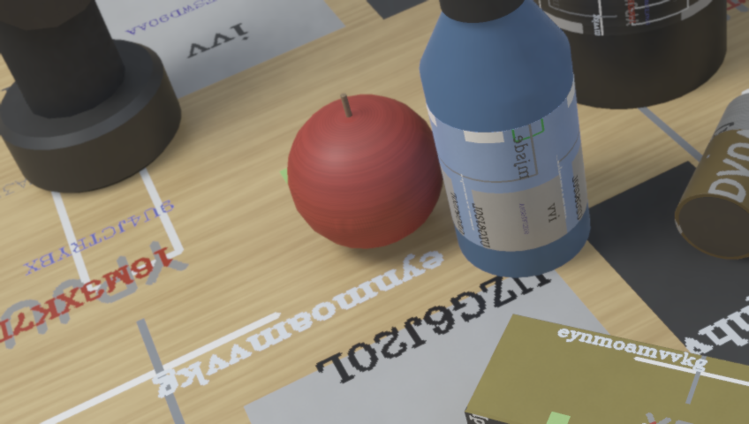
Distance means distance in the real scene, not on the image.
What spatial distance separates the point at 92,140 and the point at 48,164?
0.026 m

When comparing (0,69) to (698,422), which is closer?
(698,422)

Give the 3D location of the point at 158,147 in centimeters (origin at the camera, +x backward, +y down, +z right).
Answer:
(-53.8, -3.1, -10.4)

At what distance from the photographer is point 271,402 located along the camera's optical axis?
41.9cm

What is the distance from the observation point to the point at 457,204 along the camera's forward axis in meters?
0.427

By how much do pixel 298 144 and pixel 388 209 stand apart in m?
0.045

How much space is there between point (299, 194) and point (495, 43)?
0.108 meters

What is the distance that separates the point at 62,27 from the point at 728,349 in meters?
0.310

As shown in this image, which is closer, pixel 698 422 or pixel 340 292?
pixel 698 422

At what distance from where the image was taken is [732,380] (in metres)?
0.339

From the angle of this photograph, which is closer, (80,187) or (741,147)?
(741,147)

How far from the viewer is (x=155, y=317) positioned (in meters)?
0.465

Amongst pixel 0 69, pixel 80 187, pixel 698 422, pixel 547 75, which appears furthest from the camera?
pixel 0 69

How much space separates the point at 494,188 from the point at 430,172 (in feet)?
0.130

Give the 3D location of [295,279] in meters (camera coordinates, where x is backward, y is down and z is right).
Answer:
(-0.464, 0.028, -0.033)

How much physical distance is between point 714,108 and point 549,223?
0.115 meters

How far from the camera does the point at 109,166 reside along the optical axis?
525 mm

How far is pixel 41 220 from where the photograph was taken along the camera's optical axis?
52.9 centimetres

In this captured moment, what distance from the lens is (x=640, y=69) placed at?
48.2 cm

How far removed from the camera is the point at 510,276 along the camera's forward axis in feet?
1.437

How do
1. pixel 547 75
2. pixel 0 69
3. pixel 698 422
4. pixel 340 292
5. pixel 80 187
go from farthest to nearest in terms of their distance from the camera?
pixel 0 69 > pixel 80 187 > pixel 340 292 > pixel 547 75 > pixel 698 422

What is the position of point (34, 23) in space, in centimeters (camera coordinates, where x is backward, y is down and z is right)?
(-47.5, -8.0, -14.4)

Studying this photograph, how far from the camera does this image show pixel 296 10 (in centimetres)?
61.7
